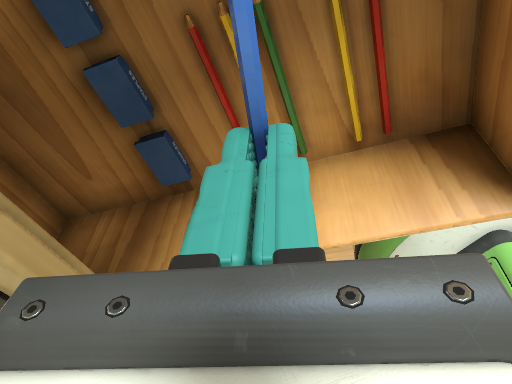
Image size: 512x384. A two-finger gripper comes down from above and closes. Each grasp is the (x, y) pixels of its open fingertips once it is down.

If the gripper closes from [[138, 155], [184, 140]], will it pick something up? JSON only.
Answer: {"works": true}

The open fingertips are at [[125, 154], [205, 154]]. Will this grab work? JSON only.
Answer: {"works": true}

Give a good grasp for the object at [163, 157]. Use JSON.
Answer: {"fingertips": [[142, 162], [190, 149]]}

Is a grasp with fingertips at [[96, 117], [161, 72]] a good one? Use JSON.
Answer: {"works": true}

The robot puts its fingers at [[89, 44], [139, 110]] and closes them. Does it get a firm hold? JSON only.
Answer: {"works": false, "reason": "finger_hits_object"}

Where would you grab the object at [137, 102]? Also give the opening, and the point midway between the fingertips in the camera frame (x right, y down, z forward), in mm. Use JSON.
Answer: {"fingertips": [[96, 99], [150, 80]], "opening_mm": 59, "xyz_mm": [-122, -94, 316]}

